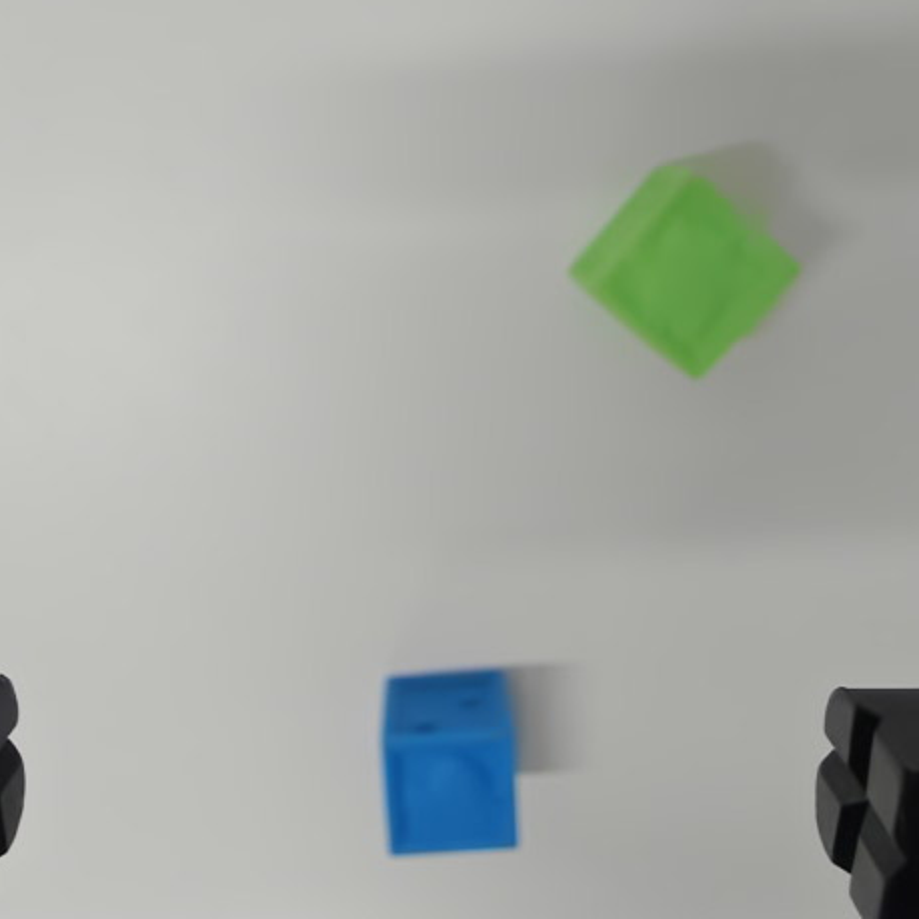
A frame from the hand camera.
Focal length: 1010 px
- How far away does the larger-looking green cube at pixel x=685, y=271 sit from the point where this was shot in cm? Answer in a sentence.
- That's 36.2cm.
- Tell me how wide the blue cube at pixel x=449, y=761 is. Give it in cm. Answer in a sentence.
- My estimate is 5.3cm.
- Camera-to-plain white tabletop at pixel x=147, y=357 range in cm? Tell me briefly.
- Estimated at 41.4cm.
